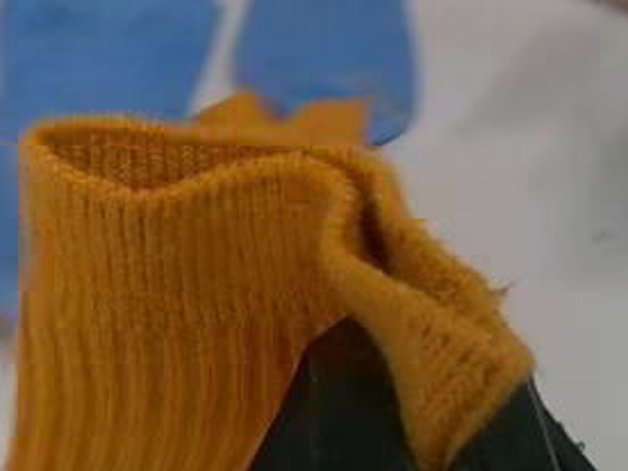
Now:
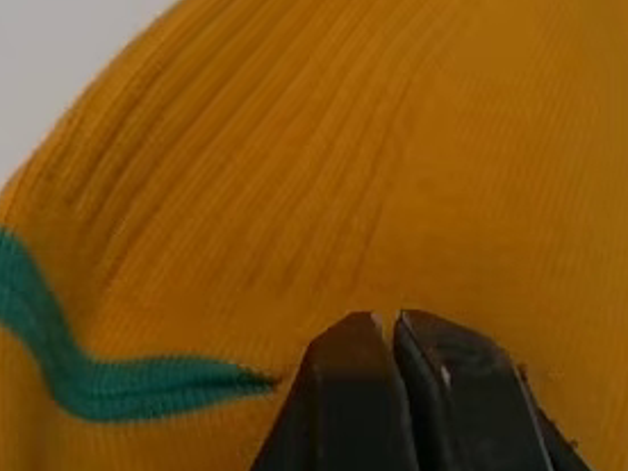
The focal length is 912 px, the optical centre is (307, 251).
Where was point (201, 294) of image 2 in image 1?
out of view
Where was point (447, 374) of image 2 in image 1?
on the gripper
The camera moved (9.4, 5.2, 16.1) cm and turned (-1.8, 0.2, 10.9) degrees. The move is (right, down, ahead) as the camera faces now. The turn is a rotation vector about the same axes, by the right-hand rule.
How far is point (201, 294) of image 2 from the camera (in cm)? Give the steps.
In image 1: out of view, so can't triangulate
Depth ≈ 10.5 cm
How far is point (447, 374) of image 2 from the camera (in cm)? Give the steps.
In image 1: it moves with the camera, so can't triangulate
Depth ≈ 7.8 cm
